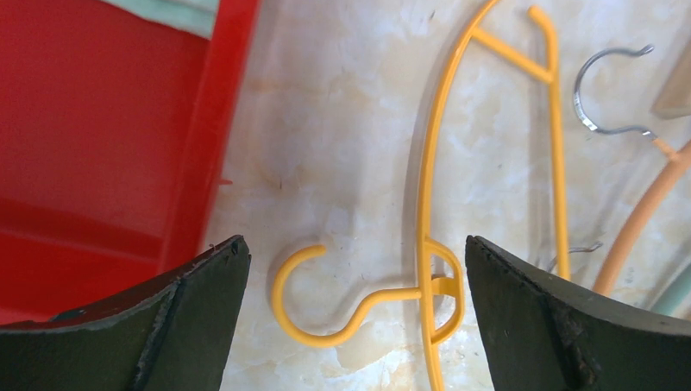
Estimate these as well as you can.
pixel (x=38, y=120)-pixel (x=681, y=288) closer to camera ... Pixel (x=38, y=120).
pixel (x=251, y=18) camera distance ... 14.8cm.
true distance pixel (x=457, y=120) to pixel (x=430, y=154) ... 2.9cm.
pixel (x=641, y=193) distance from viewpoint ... 24.1cm.
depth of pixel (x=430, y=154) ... 22.6cm.
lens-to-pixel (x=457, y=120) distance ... 23.1cm.
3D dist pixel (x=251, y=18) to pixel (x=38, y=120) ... 15.0cm.
